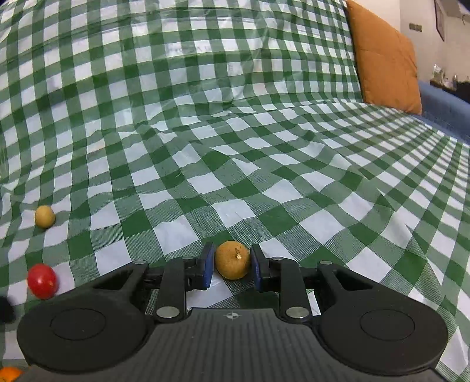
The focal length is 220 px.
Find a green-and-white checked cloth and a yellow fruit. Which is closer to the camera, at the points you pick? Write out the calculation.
Green-and-white checked cloth: at (167, 126), depth ~ 34.6 cm
Yellow fruit: at (232, 255), depth ~ 13.2 cm
Comparison: 13.2 < 34.6
Closer to the camera: yellow fruit
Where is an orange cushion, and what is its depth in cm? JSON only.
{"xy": [385, 58], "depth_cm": 51.7}
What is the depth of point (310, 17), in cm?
44.2
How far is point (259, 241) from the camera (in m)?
0.17
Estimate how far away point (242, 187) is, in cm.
22.6
